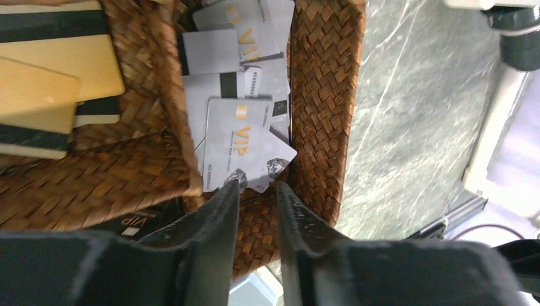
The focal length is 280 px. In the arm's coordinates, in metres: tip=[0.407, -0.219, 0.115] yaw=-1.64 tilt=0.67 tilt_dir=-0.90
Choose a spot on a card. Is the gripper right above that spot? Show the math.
Card: pixel (239, 117)
Where the gripper would land: (207, 135)
Error right in the picture ≈ 0.026 m
Error up in the picture ≈ 0.010 m
Picture right, in the arm's axes = (cos(yaw), sin(yaw)) = (cos(-1.64), sin(-1.64)) = (-0.069, -0.998)
Picture up, in the arm's axes = (-sin(yaw), cos(yaw)) = (0.998, -0.069)
Move = error right * picture right + error up * picture up = 0.026 * (-0.069, -0.998) + 0.010 * (0.998, -0.069) = (0.008, -0.027) m
Goal = tip + move = (0.407, -0.219) + (0.008, -0.027) = (0.415, -0.246) m
Length of the move = sqrt(0.008^2 + (-0.027)^2) = 0.028 m
Lined up (within 0.02 m)? 0.028 >= 0.02, so no
